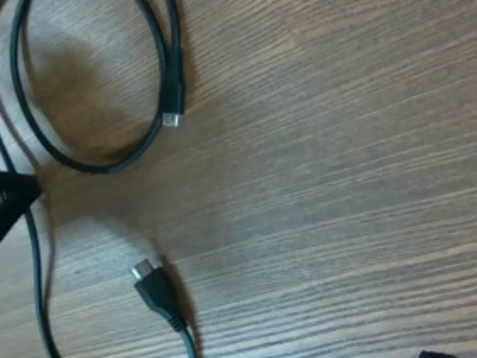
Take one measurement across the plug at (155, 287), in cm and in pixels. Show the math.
Real span ≈ 5.2 cm
Edges: (138, 263), (184, 328)
Span in the image = √((184 − 138)² + (328 − 263)²) = 80 px
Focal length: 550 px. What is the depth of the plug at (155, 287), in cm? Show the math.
Depth = focal length × real span ÷ span in the image = 550 × 5.2 ÷ 80 = 35.8 cm
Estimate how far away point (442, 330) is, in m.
0.277
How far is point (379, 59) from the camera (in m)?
0.268
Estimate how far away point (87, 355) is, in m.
0.412
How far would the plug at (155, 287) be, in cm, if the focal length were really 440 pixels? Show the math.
Depth = focal length × real span ÷ span in the image = 440 × 5.2 ÷ 80 = 28.6 cm
